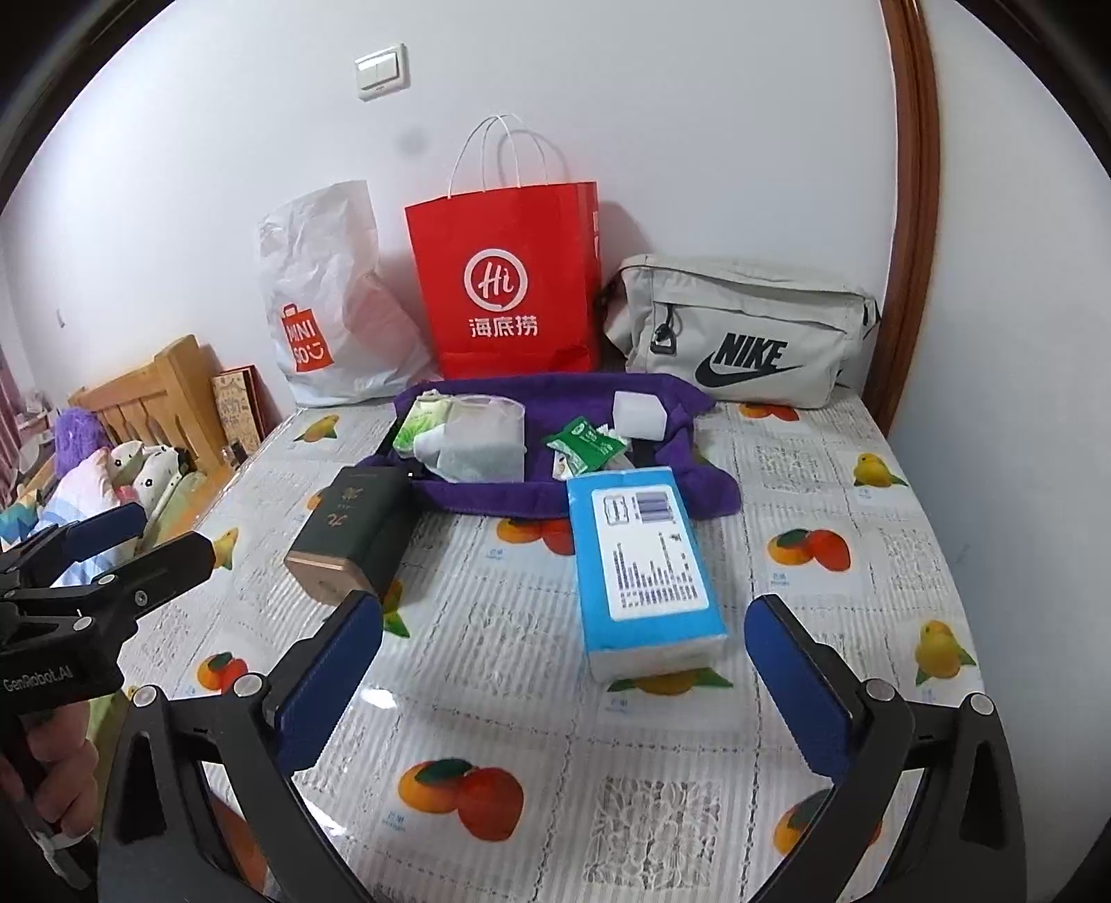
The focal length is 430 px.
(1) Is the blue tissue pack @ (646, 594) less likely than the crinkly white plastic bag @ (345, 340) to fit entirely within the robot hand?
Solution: No.
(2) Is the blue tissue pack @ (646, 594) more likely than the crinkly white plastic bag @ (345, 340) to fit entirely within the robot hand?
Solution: Yes.
